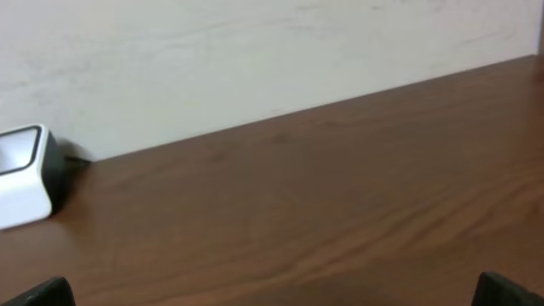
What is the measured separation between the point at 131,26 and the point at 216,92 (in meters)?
0.148

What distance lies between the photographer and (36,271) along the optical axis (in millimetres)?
397

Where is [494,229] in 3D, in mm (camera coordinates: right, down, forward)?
(191, 66, 335)

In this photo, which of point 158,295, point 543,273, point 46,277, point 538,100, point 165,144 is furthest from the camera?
point 165,144

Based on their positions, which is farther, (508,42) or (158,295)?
(508,42)

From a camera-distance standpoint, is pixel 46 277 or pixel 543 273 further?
pixel 46 277

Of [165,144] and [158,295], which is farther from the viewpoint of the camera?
[165,144]

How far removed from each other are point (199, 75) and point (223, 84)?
0.124ft

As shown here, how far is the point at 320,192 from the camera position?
42.6cm

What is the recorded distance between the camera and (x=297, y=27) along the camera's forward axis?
1.893 feet

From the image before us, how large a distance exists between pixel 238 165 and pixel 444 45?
384 mm

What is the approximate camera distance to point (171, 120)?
1.987 ft

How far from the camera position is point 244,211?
0.422 m

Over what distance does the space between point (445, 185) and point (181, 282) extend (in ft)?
0.901

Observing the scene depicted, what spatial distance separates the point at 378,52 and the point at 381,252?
37.6cm

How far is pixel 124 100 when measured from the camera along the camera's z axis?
58.1 cm

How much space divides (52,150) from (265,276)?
37.0 cm

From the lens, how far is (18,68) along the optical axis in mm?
537

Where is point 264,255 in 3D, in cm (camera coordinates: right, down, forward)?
(-0.7, 9.5, 35.7)

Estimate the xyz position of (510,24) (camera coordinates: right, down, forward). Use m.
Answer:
(0.380, -0.204, 0.633)

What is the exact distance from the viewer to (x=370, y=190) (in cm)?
41.5

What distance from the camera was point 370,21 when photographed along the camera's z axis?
1.941 feet

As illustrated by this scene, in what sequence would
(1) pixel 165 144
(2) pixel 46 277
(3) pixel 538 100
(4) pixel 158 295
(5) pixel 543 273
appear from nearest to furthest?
1. (5) pixel 543 273
2. (4) pixel 158 295
3. (2) pixel 46 277
4. (3) pixel 538 100
5. (1) pixel 165 144
